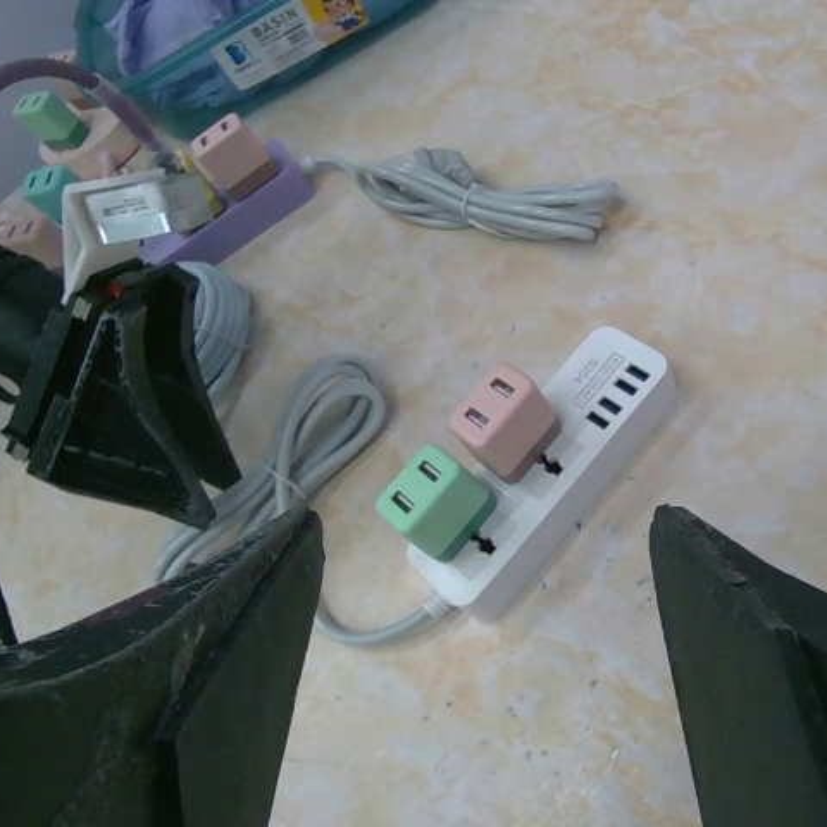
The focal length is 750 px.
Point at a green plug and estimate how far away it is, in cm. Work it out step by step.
Location: (436, 503)
Edge pixels: (399, 474), (473, 533)
Span in the image = √((473 - 399)² + (533 - 474)²) = 95 px
True span ≈ 4.5 cm
Distance = focal length × true span / span in the image = 750 × 4.5 / 95 = 35.5 cm
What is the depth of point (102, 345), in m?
0.33
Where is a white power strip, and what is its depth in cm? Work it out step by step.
Location: (609, 391)
Edge pixels: (441, 597), (652, 350)
Span in the image = √((652 - 441)² + (597 - 350)²) = 325 px
True span ≈ 15.7 cm
Distance = focal length × true span / span in the image = 750 × 15.7 / 325 = 36.2 cm
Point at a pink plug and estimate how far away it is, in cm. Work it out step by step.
Location: (507, 422)
Edge pixels: (475, 456), (540, 390)
Span in the image = √((540 - 475)² + (456 - 390)²) = 93 px
True span ≈ 4.2 cm
Distance = focal length × true span / span in the image = 750 × 4.2 / 93 = 33.9 cm
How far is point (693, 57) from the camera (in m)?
0.50
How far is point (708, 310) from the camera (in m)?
0.41
